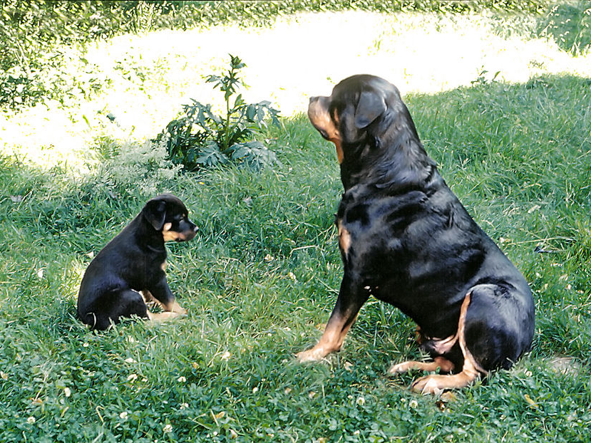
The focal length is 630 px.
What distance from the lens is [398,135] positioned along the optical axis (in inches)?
135

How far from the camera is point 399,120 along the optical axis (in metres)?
3.44

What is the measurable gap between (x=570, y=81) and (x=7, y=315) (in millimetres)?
6891

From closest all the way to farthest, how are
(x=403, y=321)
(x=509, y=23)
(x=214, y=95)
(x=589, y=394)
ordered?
(x=589, y=394), (x=403, y=321), (x=214, y=95), (x=509, y=23)

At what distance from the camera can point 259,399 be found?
3394 millimetres

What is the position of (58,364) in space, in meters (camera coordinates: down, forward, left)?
(0.82, 3.62, 1.36)

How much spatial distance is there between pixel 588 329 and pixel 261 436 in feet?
7.21

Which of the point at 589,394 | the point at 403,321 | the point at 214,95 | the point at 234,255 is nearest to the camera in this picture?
the point at 589,394

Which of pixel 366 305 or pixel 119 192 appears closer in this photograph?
pixel 366 305

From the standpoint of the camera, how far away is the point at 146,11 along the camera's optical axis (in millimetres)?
11857

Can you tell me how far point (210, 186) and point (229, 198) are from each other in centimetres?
31

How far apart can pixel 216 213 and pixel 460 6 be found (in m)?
9.05

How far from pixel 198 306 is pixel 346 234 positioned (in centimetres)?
133

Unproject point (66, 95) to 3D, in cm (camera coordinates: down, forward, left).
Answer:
(-153, 762, 277)

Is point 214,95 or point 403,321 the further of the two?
point 214,95

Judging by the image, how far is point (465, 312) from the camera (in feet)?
11.1

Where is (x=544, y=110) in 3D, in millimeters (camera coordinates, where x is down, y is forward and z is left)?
(-1214, 6810, -2725)

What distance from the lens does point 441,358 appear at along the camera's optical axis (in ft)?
12.0

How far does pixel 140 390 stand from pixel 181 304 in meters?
1.02

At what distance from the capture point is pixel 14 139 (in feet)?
21.8

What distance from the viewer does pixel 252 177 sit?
550 cm

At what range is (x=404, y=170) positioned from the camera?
344cm
